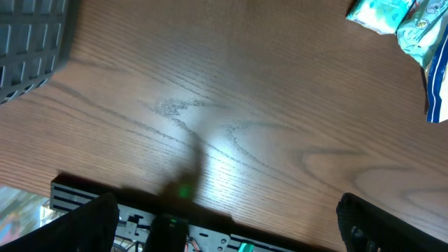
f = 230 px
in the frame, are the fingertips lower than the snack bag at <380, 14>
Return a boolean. True
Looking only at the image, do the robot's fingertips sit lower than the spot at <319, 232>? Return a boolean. False
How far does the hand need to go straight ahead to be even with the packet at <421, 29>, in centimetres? 19.5
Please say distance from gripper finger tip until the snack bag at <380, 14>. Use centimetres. 27.3
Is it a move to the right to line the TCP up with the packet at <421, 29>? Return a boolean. True
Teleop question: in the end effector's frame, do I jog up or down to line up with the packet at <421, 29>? up
